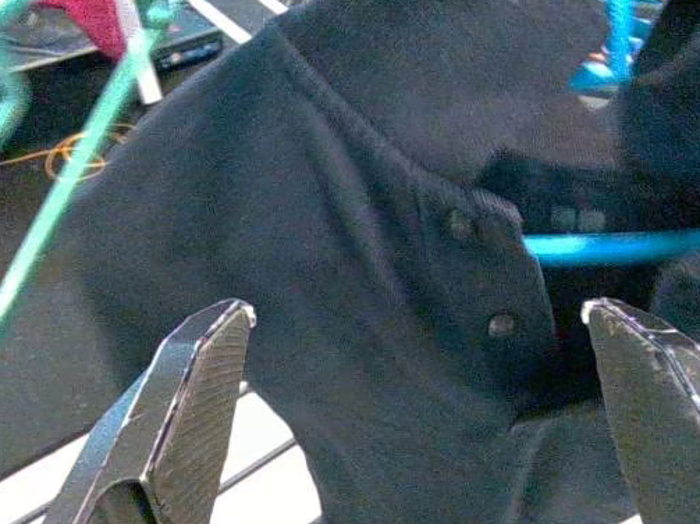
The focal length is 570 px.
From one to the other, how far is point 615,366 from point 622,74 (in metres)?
0.09

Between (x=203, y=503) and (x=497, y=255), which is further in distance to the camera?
(x=497, y=255)

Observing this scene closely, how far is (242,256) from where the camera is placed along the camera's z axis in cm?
14.9

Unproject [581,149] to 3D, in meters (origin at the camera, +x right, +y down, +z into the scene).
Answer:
(0.057, -0.028, 0.135)

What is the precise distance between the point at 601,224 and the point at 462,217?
52mm

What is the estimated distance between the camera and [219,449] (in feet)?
0.29

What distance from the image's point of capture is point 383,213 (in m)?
0.13

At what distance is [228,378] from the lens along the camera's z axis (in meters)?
0.10

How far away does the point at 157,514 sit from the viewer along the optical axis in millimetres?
71

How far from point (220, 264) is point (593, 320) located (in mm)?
94

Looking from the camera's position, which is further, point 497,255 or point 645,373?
point 497,255

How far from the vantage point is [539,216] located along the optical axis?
0.478 ft

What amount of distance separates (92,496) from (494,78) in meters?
0.11

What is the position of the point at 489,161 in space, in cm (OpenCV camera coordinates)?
(3.0, -2.2, 12.1)

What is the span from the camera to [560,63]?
12.7cm

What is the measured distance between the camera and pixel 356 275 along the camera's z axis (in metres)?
0.14

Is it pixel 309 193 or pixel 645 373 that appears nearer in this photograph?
pixel 645 373

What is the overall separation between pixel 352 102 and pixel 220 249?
5.2 centimetres

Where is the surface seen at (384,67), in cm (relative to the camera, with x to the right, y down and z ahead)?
(0.8, -4.4, 12.6)

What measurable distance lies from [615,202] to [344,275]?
0.07 m

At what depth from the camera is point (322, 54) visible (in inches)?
5.19
